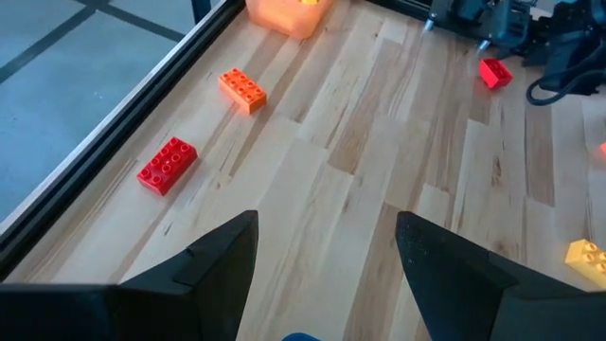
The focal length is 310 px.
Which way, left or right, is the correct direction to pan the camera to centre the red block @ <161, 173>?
left
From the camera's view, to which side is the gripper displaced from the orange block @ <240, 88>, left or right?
right
